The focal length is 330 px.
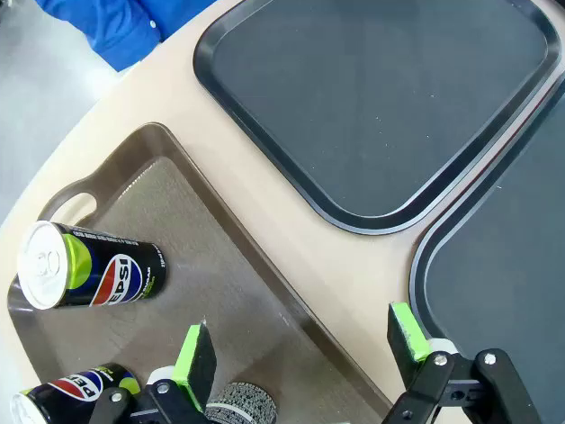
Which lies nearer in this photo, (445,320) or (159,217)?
(445,320)

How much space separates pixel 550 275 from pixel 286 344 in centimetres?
23.3

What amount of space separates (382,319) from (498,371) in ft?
0.522

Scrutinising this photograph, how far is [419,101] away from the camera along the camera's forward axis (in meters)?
0.249

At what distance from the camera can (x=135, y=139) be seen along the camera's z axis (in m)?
0.264

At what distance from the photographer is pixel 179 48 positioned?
0.990 ft

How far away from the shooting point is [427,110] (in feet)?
0.811

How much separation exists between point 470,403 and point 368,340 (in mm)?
155

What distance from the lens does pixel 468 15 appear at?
25.3cm

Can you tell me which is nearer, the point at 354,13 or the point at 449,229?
the point at 449,229

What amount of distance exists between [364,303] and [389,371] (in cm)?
5.9

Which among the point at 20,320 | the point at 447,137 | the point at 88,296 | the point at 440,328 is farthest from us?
the point at 20,320

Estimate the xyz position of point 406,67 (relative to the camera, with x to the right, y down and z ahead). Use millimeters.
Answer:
(109, -128, 256)

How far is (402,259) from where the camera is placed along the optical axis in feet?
0.768

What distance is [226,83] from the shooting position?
281 mm

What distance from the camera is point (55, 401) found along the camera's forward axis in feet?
0.508

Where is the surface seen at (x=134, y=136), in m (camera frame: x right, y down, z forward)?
(-0.130, -0.067, 0.262)
